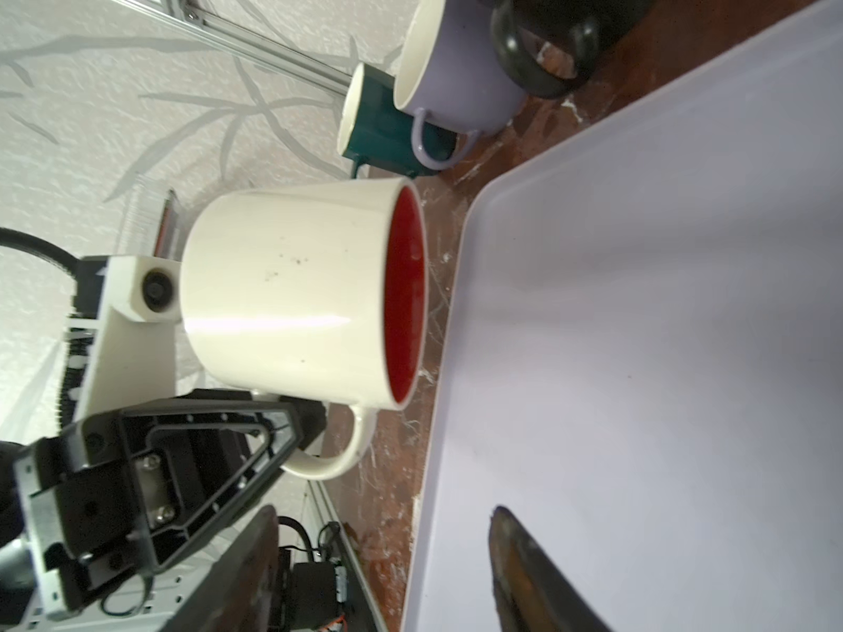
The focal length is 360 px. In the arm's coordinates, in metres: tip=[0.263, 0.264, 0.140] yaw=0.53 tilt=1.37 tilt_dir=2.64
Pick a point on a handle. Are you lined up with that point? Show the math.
Handle: pixel (519, 64)
Spot straight below the gripper: (694, 532)
Error right in the picture ≈ 0.036 m, ignoring height (the point only appears left of the landing spot because of the viewpoint)
Error up in the picture ≈ 0.200 m
Picture right, in the arm's axes = (cos(yaw), sin(yaw)) = (cos(0.53), sin(0.53)) = (0.863, 0.506)
Picture up, in the arm's axes = (-sin(yaw), cos(yaw)) = (-0.506, 0.863)
Move = error right · picture right + error up · picture up = 0.036 · (0.863, 0.506) + 0.200 · (-0.506, 0.863) = (-0.070, 0.191) m
New position = tip + move = (0.263, 0.264) + (-0.070, 0.191) = (0.193, 0.455) m
Distance to move = √((-0.070)² + 0.191²) = 0.203 m
Lined up (within 0.02 m)? 0.203 ≥ 0.02, so no
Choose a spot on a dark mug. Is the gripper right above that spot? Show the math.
Dark mug: pixel (579, 25)
Spot straight below the gripper: (694, 532)
Error right in the picture ≈ 0.054 m, ignoring height (the point only appears left of the landing spot because of the viewpoint)
Error up in the picture ≈ 0.233 m
Picture right, in the arm's axes = (cos(yaw), sin(yaw)) = (cos(0.53), sin(0.53)) = (0.863, 0.506)
Picture up, in the arm's axes = (-sin(yaw), cos(yaw)) = (-0.506, 0.863)
Move = error right · picture right + error up · picture up = 0.054 · (0.863, 0.506) + 0.233 · (-0.506, 0.863) = (-0.071, 0.228) m
New position = tip + move = (0.263, 0.264) + (-0.071, 0.228) = (0.192, 0.492) m
Distance to move = √((-0.071)² + 0.228²) = 0.239 m
Lined up (within 0.02 m)? 0.239 ≥ 0.02, so no
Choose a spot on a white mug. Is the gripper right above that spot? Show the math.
White mug: pixel (305, 262)
Spot straight below the gripper: (694, 532)
Error right in the picture ≈ 0.009 m, ignoring height (the point only appears left of the landing spot because of the viewpoint)
Error up in the picture ≈ 0.067 m
Picture right, in the arm's axes = (cos(yaw), sin(yaw)) = (cos(0.53), sin(0.53)) = (0.863, 0.506)
Picture up, in the arm's axes = (-sin(yaw), cos(yaw)) = (-0.506, 0.863)
Move = error right · picture right + error up · picture up = 0.009 · (0.863, 0.506) + 0.067 · (-0.506, 0.863) = (-0.026, 0.062) m
New position = tip + move = (0.263, 0.264) + (-0.026, 0.062) = (0.237, 0.326) m
Distance to move = √((-0.026)² + 0.062²) = 0.067 m
Lined up (within 0.02 m)? 0.067 ≥ 0.02, so no
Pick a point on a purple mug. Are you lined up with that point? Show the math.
Purple mug: pixel (456, 90)
Spot straight below the gripper: (694, 532)
Error right in the picture ≈ -0.017 m
Error up in the picture ≈ 0.272 m
Picture right, in the arm's axes = (cos(yaw), sin(yaw)) = (cos(0.53), sin(0.53)) = (0.863, 0.506)
Picture up, in the arm's axes = (-sin(yaw), cos(yaw)) = (-0.506, 0.863)
Move = error right · picture right + error up · picture up = -0.017 · (0.863, 0.506) + 0.272 · (-0.506, 0.863) = (-0.152, 0.226) m
New position = tip + move = (0.263, 0.264) + (-0.152, 0.226) = (0.111, 0.490) m
Distance to move = √((-0.152)² + 0.226²) = 0.272 m
Lined up (within 0.02 m)? 0.272 ≥ 0.02, so no
